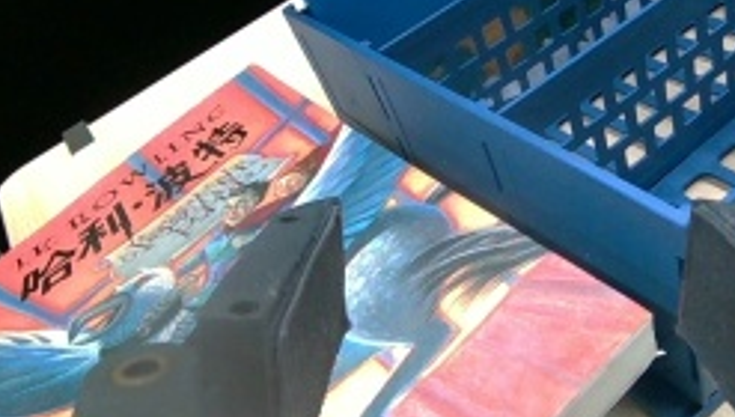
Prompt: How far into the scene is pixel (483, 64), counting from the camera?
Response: The depth is 30.3 cm.

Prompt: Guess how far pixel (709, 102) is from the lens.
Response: Looks like 26.5 cm.

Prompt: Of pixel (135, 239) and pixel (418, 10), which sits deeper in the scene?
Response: Pixel (418, 10) is the more distant one.

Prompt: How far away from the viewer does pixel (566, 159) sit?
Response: I'd estimate 17.5 cm.

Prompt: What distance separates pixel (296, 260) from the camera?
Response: Roughly 8.8 cm from the viewpoint.

